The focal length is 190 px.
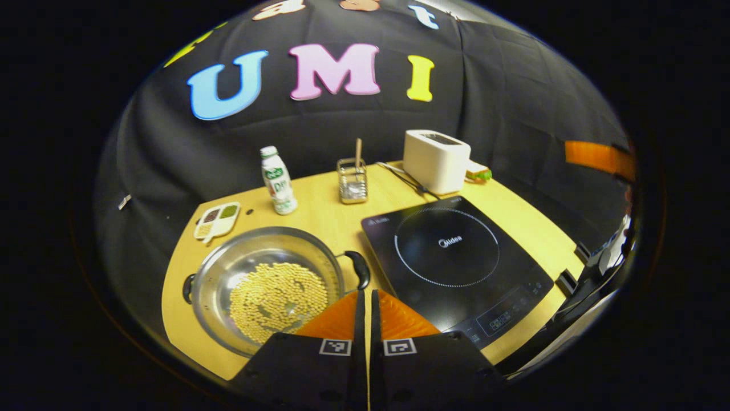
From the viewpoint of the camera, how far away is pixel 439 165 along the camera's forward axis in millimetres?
444

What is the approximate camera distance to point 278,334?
63mm

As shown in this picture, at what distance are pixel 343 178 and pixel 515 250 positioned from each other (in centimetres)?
44.1

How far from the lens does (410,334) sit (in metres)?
0.072

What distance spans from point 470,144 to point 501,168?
24.2 cm

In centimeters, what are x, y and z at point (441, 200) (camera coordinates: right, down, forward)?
(17.6, -2.1, 39.2)

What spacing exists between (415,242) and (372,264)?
96mm

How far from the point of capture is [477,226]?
1.008ft

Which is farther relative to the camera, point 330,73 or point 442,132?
point 442,132

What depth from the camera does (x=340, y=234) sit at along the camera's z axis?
40.4 cm

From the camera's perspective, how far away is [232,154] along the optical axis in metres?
0.529

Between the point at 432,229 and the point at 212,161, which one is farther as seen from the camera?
the point at 212,161

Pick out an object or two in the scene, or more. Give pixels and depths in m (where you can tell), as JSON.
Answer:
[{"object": "small bottle", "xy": [278, 180], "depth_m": 0.411}, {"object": "little divided dish", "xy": [217, 220], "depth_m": 0.427}, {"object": "wire holder", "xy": [352, 180]}, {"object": "pot", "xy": [268, 285]}, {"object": "white toaster", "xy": [436, 160], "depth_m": 0.449}, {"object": "induction cooktop", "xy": [455, 262], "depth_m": 0.244}]

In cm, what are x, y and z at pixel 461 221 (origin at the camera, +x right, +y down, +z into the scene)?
(19.2, 2.9, 32.7)

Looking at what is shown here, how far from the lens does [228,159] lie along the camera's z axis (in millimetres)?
527

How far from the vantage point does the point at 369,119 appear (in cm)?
67.5

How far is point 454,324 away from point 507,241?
0.206 meters
